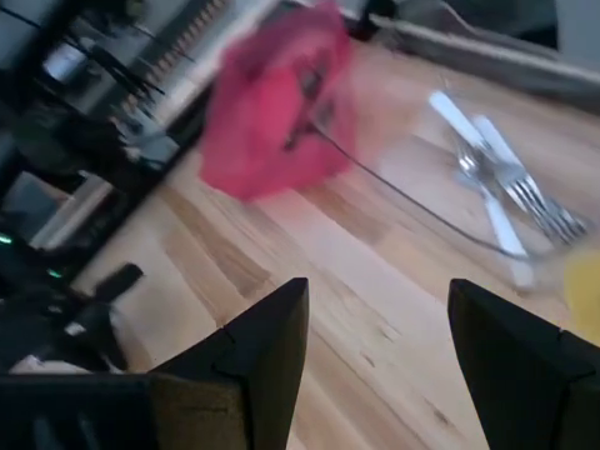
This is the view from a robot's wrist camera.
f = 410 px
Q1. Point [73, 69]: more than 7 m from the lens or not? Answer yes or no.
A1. no

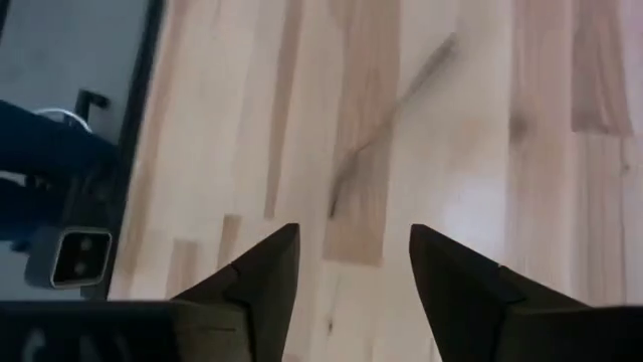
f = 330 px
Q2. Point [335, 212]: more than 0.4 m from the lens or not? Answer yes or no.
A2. no

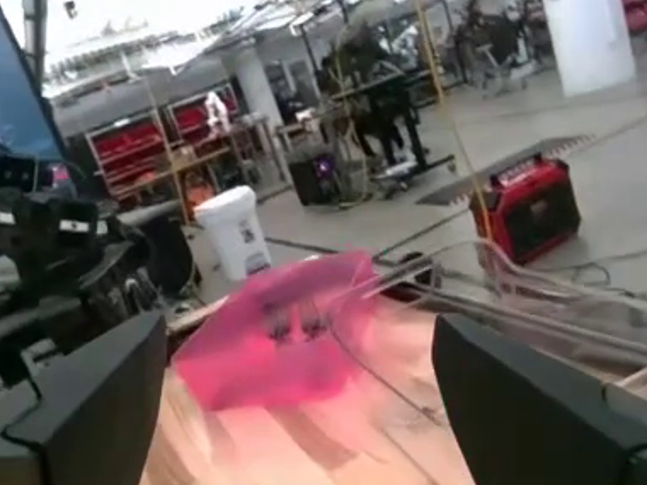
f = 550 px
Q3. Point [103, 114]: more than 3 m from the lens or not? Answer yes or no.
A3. yes

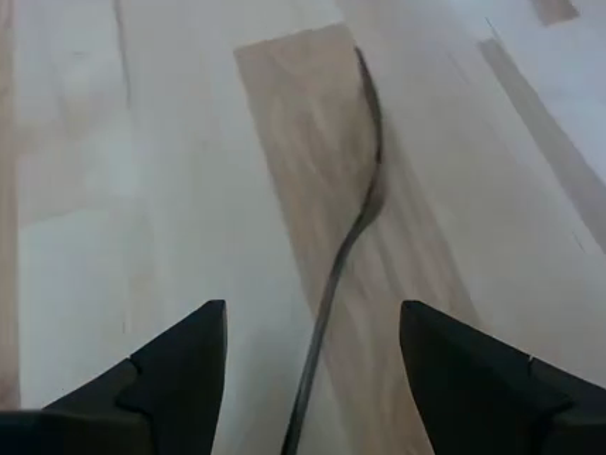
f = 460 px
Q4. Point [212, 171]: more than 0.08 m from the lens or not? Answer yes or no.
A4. yes

